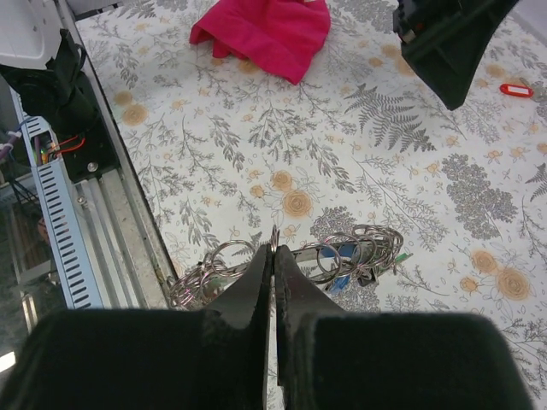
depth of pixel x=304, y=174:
0.47 metres.
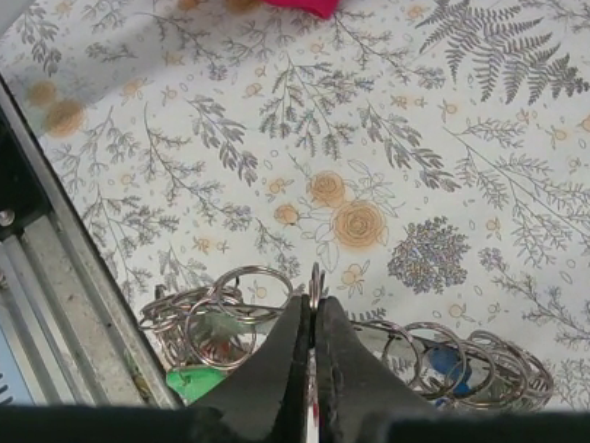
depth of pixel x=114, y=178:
0.49 metres.
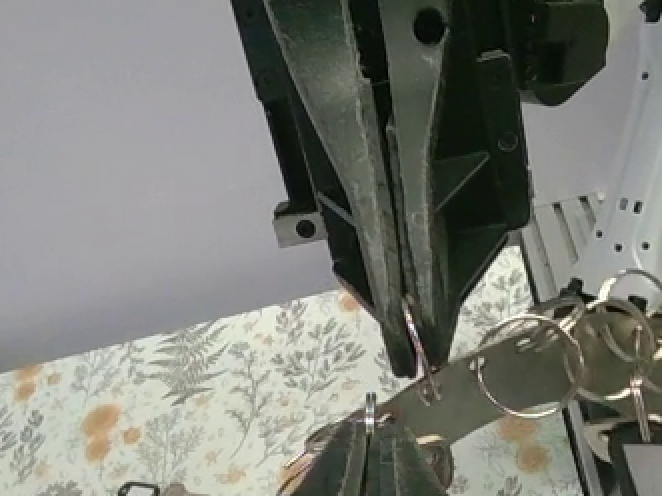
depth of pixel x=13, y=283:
0.95 metres.
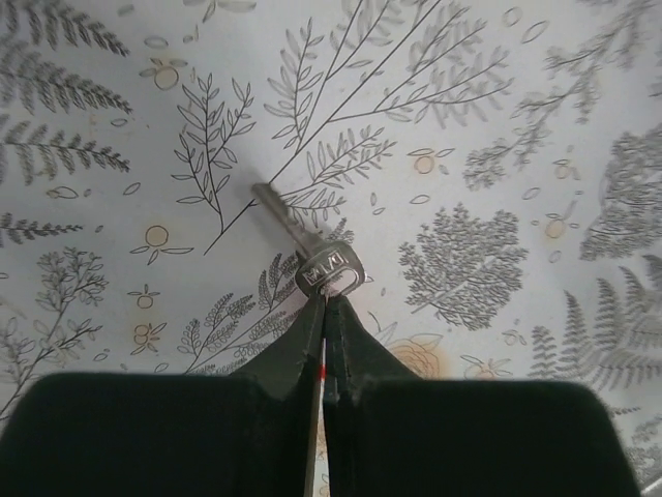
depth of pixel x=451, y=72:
0.15 metres.
